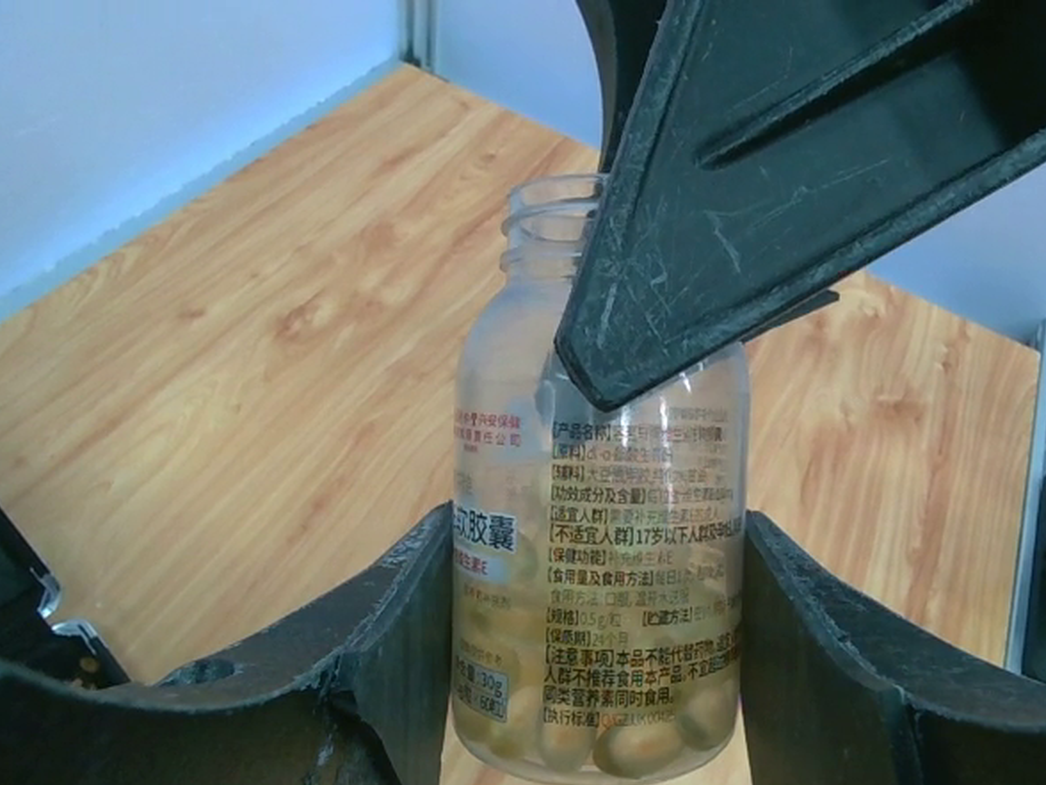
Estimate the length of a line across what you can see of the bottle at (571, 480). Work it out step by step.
Real size ≈ 4.6 cm
Endpoints: (456, 476), (744, 486)
Size in pixels = √((744 − 456)² + (486 − 476)²) = 288 px
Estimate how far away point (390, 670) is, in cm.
8.7
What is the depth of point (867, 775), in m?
0.073
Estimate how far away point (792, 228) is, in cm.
10.5
